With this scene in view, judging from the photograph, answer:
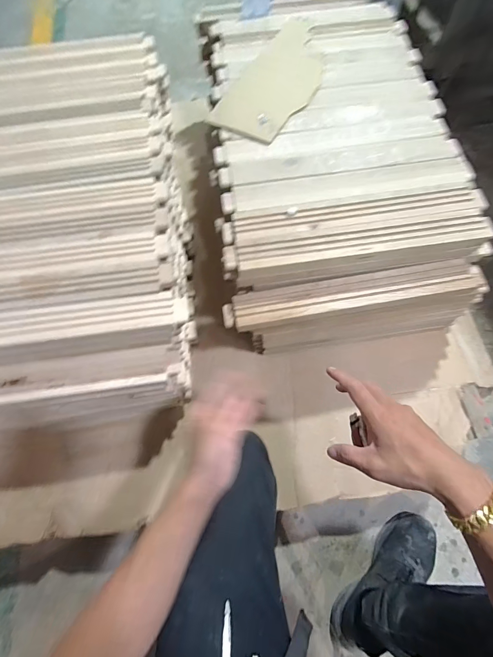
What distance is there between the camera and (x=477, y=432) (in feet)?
1.948

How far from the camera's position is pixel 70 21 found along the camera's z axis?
126.4 centimetres

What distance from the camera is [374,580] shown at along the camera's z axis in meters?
0.536

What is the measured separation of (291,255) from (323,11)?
0.657 meters

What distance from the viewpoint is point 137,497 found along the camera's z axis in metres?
0.584

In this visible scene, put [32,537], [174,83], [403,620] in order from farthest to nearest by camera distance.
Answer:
[174,83], [32,537], [403,620]

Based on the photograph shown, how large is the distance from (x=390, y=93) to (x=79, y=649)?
0.916 meters

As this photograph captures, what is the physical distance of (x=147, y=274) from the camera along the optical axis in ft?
1.548

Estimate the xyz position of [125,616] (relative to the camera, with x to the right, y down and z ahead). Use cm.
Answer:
(-11.5, 27.4, 29.9)

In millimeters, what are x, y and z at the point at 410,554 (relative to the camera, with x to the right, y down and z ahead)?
(301, 414, 576)

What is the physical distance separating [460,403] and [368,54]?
73.7 centimetres

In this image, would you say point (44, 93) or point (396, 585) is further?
point (44, 93)

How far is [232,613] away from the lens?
0.374 metres

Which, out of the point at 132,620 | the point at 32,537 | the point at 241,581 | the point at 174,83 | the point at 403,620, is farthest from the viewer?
the point at 174,83

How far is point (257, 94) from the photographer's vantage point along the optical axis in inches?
23.60

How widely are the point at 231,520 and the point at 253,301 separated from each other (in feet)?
1.047

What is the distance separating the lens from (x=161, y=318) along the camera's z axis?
1.500ft

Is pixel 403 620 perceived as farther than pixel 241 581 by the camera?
Yes

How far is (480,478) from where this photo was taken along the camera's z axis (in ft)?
0.940

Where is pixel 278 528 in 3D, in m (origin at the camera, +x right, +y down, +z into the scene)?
(0.066, 0.407, 0.641)

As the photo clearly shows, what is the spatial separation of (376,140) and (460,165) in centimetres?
14.5

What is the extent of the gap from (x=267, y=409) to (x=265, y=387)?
0.149ft

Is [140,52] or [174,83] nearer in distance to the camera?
[140,52]
